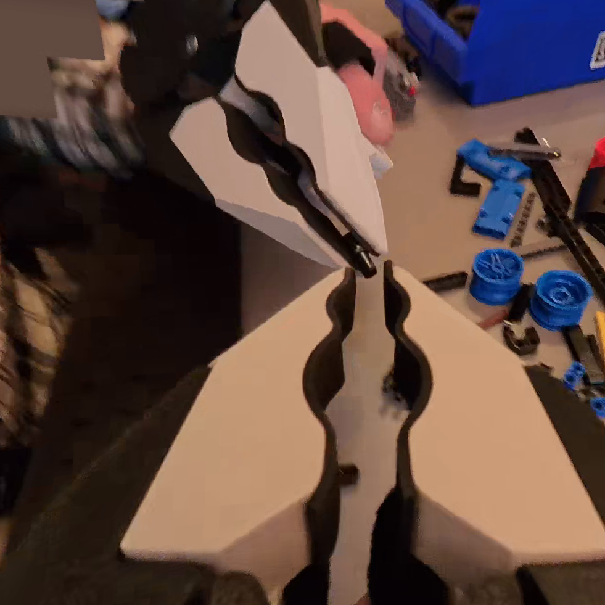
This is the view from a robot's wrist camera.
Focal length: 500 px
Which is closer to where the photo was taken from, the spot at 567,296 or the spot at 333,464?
That would be the spot at 333,464.
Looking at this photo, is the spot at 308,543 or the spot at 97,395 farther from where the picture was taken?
Looks like the spot at 97,395.
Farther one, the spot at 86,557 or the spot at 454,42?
The spot at 454,42, I'd say.
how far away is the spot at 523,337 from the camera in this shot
The depth is 26.9 cm.
